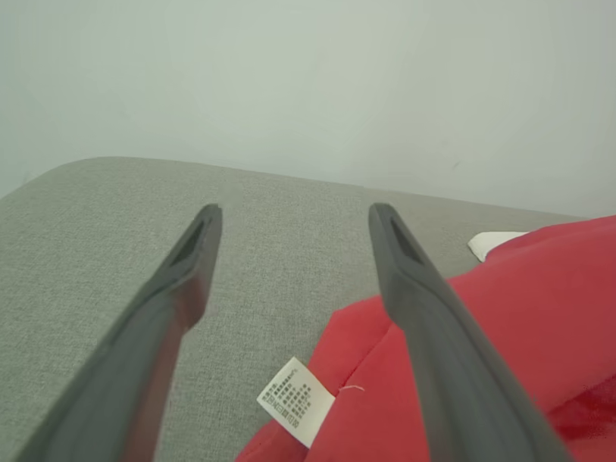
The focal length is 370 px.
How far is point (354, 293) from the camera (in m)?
0.281
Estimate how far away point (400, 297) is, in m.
0.082
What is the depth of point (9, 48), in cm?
57.2
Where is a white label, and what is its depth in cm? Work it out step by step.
Position in the image: (295, 400)
Edge pixels: (281, 423), (319, 382)
Span in the image = sqrt((319 - 281)**2 + (423 - 382)**2) = 56 px
Real span ~ 2.7 cm
Depth = focal length * real span / span in the image = 370 * 2.7 / 56 = 17.8 cm
